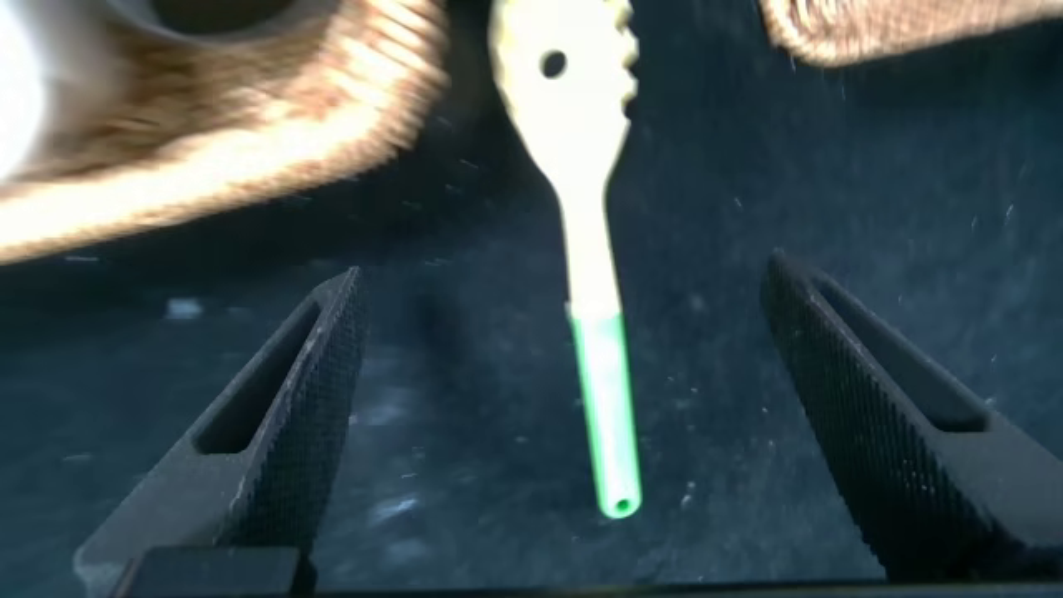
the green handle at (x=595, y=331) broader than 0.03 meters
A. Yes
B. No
B
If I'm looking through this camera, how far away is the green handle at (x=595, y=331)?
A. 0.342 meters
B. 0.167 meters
B
